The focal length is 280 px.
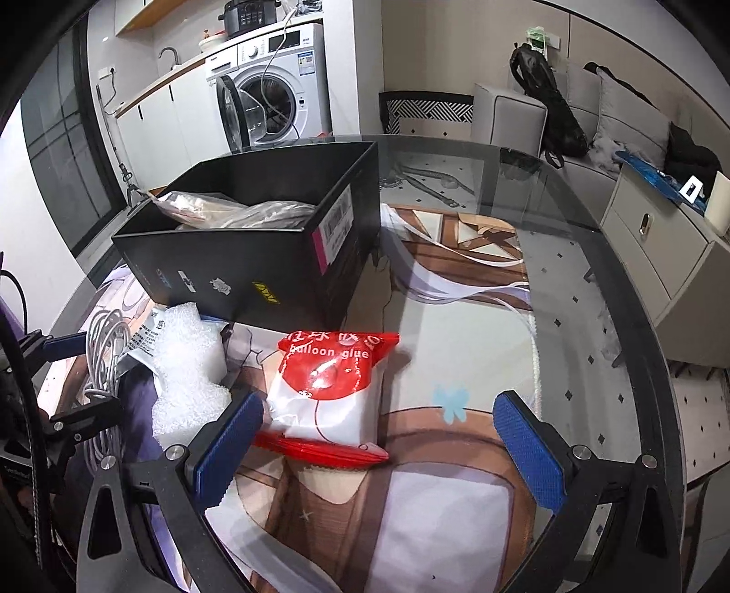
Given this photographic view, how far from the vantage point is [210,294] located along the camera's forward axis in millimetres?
150

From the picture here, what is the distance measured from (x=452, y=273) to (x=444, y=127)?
64.09 inches

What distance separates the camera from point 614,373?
1.905 feet

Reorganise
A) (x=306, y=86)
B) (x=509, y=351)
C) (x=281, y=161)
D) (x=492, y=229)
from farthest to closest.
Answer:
(x=306, y=86) → (x=492, y=229) → (x=281, y=161) → (x=509, y=351)

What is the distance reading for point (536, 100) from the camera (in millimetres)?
625

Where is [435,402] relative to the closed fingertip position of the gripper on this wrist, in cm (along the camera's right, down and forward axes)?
(2.7, 0.6, 0.3)

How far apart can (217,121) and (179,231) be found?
5.283ft

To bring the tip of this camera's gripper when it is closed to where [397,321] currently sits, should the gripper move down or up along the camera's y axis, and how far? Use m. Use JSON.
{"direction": "up", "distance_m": 0.033}

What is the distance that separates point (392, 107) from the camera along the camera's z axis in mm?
1303

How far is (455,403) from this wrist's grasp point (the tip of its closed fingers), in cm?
3.7

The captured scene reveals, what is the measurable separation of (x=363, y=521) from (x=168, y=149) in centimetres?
218.1

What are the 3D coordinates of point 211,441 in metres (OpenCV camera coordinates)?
(-0.052, 0.039, 0.069)

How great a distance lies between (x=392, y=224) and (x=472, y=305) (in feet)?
0.34

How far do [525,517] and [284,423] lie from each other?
11.8 cm

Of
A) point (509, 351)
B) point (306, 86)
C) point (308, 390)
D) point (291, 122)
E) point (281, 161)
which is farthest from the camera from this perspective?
point (291, 122)

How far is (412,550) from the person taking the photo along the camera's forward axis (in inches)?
3.41

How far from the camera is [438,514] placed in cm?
9.7

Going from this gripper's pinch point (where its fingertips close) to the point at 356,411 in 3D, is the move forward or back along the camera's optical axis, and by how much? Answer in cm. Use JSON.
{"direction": "back", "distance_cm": 2.2}

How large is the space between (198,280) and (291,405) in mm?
96

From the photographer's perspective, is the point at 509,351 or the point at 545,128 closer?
the point at 509,351

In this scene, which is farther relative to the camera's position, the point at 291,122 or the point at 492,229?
the point at 291,122

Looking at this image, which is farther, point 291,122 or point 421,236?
point 291,122

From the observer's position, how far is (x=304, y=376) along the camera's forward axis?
117mm

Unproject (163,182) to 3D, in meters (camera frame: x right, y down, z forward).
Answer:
(-1.620, -1.005, 1.454)

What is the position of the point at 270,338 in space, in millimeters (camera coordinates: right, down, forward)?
(-65, 14, 160)

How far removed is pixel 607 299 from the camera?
0.18 metres

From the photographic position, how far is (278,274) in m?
0.12
